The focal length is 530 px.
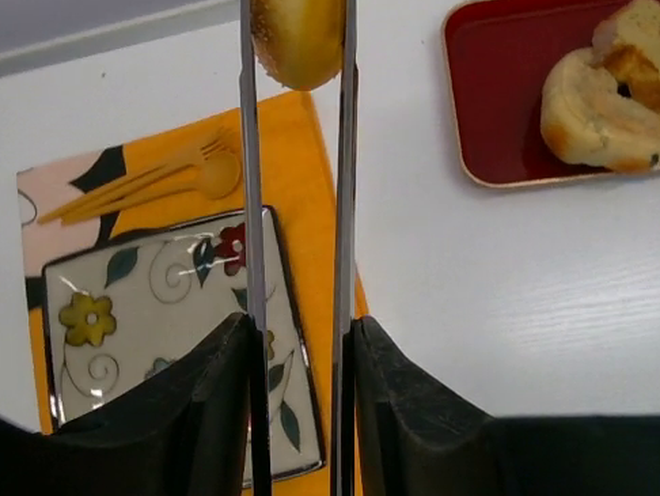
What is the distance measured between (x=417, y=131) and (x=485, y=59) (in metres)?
0.084

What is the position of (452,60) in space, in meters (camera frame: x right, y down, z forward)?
(0.103, -0.157, 0.453)

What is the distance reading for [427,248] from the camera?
42.4 centimetres

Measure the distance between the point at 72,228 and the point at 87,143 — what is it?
0.274ft

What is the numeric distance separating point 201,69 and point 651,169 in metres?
0.381

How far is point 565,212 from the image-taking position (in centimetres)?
41.5

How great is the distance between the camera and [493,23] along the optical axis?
45.8 centimetres

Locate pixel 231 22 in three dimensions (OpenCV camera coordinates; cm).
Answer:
(-9.2, -21.0, 50.1)

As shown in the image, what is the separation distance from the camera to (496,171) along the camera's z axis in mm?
424

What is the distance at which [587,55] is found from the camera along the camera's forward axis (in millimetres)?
403

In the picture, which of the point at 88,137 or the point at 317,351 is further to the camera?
the point at 88,137

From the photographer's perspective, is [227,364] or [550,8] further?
[550,8]

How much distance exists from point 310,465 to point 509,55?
36.6cm

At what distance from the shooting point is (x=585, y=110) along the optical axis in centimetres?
37.0

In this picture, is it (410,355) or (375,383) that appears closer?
(375,383)

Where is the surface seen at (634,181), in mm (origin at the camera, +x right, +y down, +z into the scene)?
(237, -51, 413)

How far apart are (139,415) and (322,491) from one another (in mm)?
345

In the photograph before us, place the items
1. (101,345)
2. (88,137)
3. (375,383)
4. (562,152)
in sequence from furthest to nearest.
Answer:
1. (88,137)
2. (101,345)
3. (562,152)
4. (375,383)

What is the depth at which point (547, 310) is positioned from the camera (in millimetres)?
399

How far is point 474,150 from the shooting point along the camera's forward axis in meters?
0.432

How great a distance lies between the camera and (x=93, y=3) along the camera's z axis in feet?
1.661

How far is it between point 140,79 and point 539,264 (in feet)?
1.283

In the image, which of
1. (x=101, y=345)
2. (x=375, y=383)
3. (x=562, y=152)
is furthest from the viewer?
(x=101, y=345)
